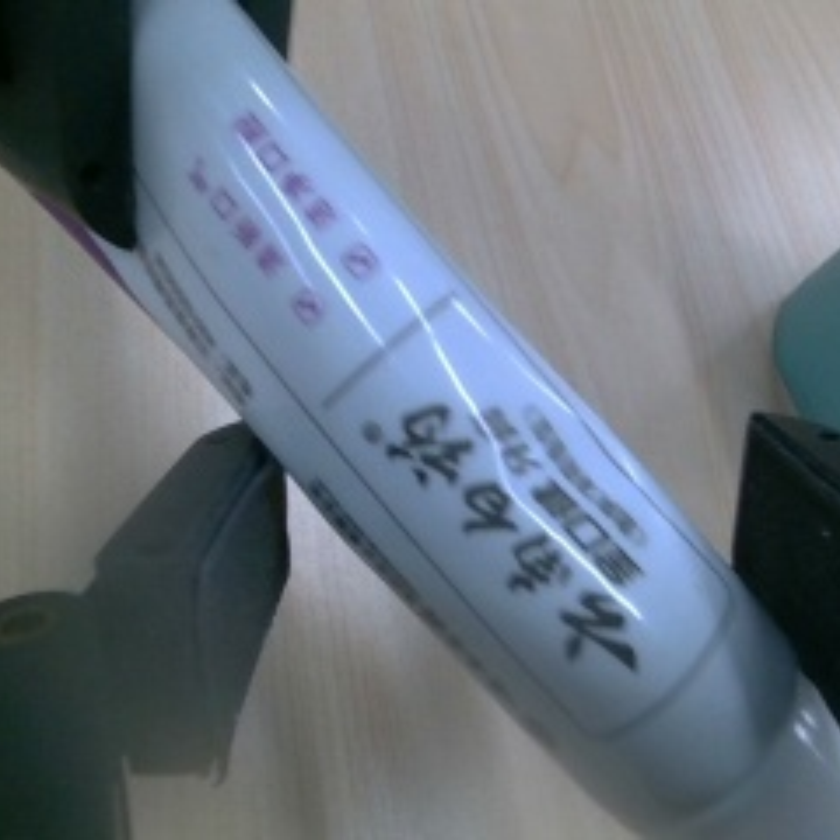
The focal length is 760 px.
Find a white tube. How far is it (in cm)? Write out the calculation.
Position in the image: (474, 481)
Endpoints: (365, 555), (562, 382)
Size in pixels = √((562 - 365)² + (555 - 382)²) = 262 px
Physical size ≈ 2.9 cm
Depth = focal length × physical size / size in pixels = 760 × 2.9 / 262 = 8.4 cm
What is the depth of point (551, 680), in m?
0.083
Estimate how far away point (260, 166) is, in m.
0.078
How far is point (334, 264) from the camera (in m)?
0.078
